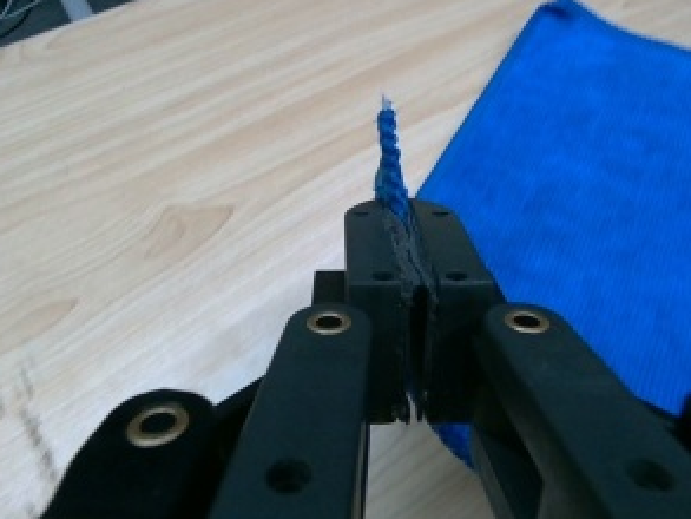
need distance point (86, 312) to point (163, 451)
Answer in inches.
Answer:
5.7 in.
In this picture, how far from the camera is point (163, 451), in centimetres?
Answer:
5.7 cm.
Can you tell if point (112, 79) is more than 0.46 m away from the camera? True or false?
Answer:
False.
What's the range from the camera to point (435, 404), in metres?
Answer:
0.085 m.
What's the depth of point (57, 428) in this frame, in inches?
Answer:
6.3 in.
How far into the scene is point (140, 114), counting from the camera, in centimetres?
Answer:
24.6 cm.
